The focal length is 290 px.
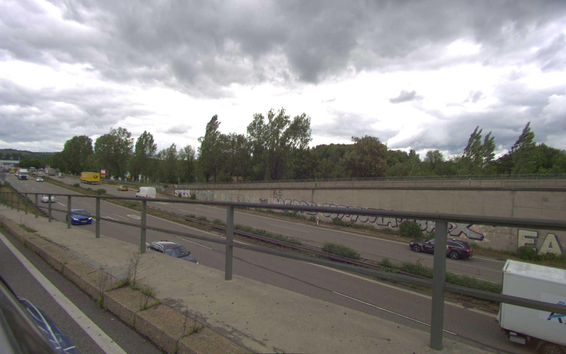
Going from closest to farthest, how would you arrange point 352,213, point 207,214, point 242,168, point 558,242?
point 558,242, point 352,213, point 207,214, point 242,168

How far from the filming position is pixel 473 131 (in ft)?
125

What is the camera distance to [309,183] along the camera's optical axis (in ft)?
162

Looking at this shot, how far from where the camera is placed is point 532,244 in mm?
25464

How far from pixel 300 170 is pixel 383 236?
23.0 m

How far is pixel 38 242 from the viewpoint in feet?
22.1

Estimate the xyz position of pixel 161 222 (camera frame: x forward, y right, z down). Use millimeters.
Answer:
(36479, -14547, 5614)

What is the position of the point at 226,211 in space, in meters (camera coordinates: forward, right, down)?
(49.52, -8.78, 5.77)

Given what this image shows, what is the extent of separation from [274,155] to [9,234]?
5715 centimetres

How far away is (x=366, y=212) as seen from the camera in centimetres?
3563

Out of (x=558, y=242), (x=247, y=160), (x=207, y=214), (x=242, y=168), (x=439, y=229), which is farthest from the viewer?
(x=247, y=160)

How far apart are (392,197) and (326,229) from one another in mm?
8538

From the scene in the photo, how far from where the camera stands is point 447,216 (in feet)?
97.9

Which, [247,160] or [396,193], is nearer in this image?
[396,193]

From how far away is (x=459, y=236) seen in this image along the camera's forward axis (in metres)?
29.2

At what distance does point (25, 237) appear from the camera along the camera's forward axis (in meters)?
7.43

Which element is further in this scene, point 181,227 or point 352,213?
point 352,213

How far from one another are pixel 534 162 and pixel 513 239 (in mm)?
12930

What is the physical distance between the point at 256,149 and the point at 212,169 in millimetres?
17253

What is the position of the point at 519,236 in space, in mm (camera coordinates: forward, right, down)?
(26073, 21346, 5179)

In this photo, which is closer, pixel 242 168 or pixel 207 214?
pixel 207 214

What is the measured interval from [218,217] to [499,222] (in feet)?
107

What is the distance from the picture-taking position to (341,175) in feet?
194
